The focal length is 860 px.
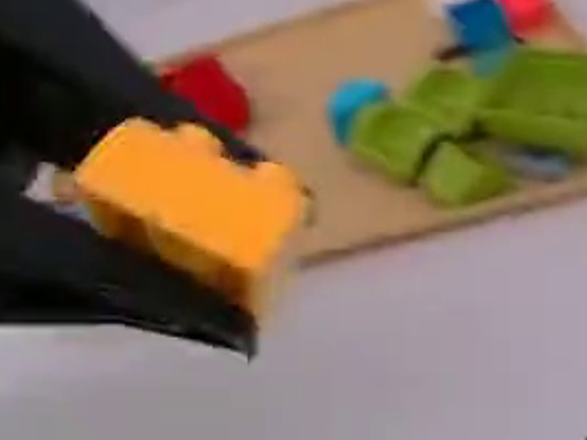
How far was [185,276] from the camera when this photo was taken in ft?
0.493

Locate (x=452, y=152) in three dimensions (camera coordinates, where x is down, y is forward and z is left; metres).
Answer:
(-0.039, 0.507, -0.089)

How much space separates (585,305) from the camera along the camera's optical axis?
0.453 m

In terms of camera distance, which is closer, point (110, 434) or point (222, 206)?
point (222, 206)

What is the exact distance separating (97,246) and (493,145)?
0.418 meters

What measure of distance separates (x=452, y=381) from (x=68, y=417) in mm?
206

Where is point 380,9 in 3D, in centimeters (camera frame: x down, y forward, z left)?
(-16.9, 69.7, -6.8)

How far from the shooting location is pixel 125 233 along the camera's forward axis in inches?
5.44

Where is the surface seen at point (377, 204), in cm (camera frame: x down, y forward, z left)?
(-1.0, 53.5, -4.9)

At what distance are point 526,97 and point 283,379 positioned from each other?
0.223m

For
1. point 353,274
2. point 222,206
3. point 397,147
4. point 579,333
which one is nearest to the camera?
point 222,206

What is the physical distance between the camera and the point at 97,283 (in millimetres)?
147

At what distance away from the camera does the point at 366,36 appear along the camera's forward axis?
67.2 centimetres

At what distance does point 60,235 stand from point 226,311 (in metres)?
0.032

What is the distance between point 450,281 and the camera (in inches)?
18.98

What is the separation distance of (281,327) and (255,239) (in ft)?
1.193

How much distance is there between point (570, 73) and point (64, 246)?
0.434 meters

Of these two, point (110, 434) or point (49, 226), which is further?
point (110, 434)

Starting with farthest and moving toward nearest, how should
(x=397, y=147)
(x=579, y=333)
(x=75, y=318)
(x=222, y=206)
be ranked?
(x=397, y=147), (x=579, y=333), (x=75, y=318), (x=222, y=206)

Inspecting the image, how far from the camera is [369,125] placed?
548mm

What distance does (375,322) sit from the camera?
474mm

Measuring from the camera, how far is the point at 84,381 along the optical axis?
1.602 feet

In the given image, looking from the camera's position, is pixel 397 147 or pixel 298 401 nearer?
pixel 298 401
